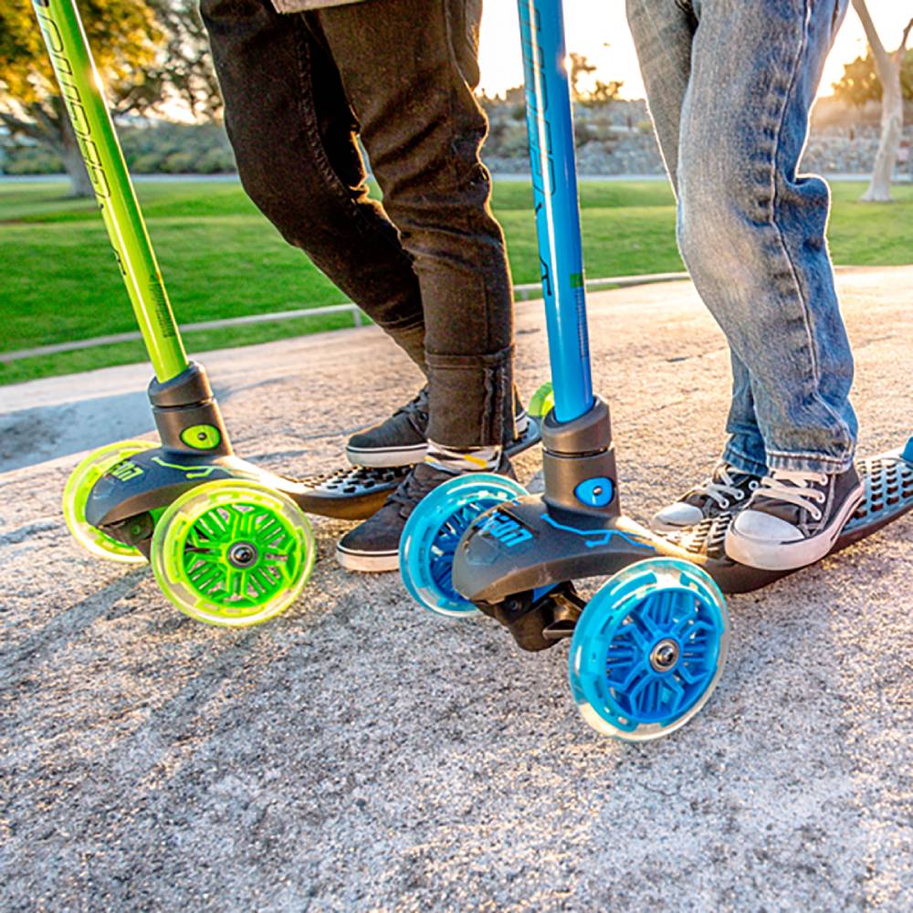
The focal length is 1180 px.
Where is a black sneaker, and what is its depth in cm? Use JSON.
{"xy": [402, 435], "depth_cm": 119.6}
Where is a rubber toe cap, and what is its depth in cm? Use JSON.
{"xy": [765, 528], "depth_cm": 95.0}
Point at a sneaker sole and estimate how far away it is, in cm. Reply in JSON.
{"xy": [418, 450], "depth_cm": 119.5}
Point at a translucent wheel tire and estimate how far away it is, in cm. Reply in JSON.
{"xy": [648, 649], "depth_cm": 81.1}
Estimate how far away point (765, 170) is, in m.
0.873
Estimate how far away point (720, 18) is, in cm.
85.2
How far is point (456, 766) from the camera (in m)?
0.821
